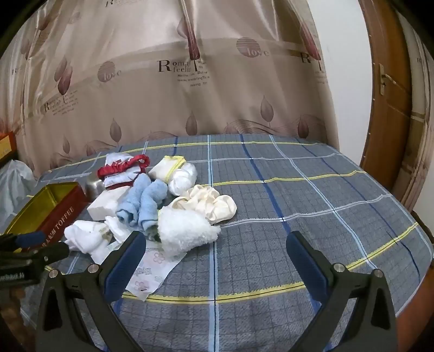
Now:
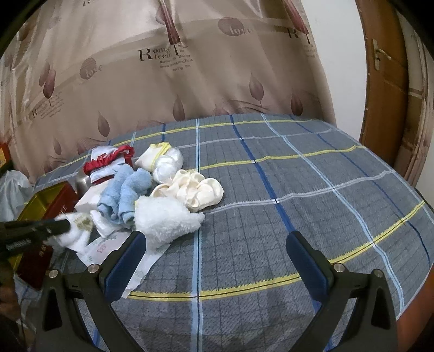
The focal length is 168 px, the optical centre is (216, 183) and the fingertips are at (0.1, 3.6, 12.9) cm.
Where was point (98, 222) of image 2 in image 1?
[115, 228]
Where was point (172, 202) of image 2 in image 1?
[195, 215]
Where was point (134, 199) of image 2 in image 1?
[155, 208]
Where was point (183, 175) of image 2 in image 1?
[200, 190]
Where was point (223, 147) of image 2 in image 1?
[233, 165]
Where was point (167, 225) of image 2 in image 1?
[189, 235]
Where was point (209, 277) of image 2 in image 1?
[225, 284]
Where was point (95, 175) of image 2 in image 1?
[109, 180]
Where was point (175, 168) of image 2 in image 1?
[190, 182]
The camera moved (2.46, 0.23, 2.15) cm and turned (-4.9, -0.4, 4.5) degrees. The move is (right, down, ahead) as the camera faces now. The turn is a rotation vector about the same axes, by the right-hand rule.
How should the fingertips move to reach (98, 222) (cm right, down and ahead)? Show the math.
Match in image 1: (115, 228)
Lens distortion: too large to triangulate
Depth by eye: about 18.3 cm
Right of the camera: about -16.0 cm
Down from the camera: about 5.4 cm
From the fingertips = (right, down, depth) - fingertips = (-16.0, 5.4, 18.3) - (0.1, 3.6, 12.9) = (-16.1, 1.8, 5.4) cm
Between the fingers? no
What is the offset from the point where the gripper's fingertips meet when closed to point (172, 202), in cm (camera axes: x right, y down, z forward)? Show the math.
Match in image 1: (195, 215)
Lens distortion: small
Corrected for the turn = (195, 215) rotated by (4.9, 0.4, -4.5) degrees = (198, 202)
Parallax in x = 198 - 172 = 26 px
Pixels from centre = 198 - 216 = -18 px
Depth = (focal length * move right - pixels from centre * move ahead) / parallax = (168 * 2.46 - (-18) * 2.15) / 26 = (413.28 - (-38.7)) / 26 = 451.98 / 26 = 17.4 cm
Right of the camera = (x - centre x) * depth / focal length = (172 - 216) * 17.4 / 168 = -4.6 cm
Down from the camera = (y - centre y) * depth / focal length = (202 - 183) * 17.4 / 168 = 2.0 cm
From the fingertips = (right, down, depth) - fingertips = (-4.6, 2.0, 17.4) - (0.1, 3.6, 12.9) = (-4.7, -1.6, 4.5) cm
Between the fingers? no
